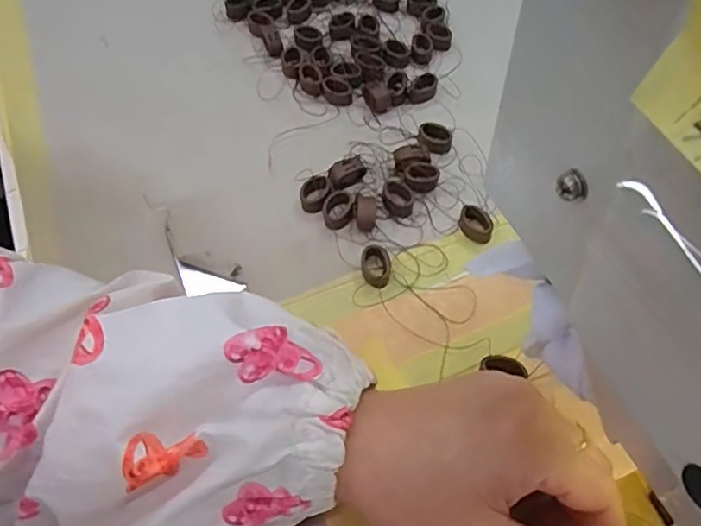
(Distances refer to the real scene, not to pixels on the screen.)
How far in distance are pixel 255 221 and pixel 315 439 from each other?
0.508 feet

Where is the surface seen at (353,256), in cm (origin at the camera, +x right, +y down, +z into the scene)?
(0.2, -0.4, 31.5)

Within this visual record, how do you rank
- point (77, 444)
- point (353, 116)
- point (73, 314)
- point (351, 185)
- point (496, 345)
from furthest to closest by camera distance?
point (353, 116)
point (351, 185)
point (496, 345)
point (73, 314)
point (77, 444)

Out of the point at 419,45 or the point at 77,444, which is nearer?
the point at 77,444

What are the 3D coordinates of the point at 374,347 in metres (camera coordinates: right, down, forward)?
(0.012, 0.041, 0.291)

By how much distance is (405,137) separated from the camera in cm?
36.2

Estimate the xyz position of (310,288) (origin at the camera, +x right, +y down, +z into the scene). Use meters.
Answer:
(-0.020, 0.013, 0.310)

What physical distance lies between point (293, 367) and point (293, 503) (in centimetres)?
4.7

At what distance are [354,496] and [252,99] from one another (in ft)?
0.88

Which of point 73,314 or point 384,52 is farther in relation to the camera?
point 384,52

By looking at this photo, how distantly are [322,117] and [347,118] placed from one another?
0.02 metres

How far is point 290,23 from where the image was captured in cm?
43.5

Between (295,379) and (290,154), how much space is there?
17.9 centimetres

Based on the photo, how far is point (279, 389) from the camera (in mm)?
215

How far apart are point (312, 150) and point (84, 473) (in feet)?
0.71

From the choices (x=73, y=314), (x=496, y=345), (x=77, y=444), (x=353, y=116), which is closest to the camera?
(x=77, y=444)

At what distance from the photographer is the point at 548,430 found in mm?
207

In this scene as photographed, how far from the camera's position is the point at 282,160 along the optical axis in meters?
0.36

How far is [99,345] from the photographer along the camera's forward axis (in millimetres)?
209

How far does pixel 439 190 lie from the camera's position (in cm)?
33.9

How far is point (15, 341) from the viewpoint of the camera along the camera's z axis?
22.5 centimetres

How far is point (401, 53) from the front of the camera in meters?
0.41

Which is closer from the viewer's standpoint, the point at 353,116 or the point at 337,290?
the point at 337,290
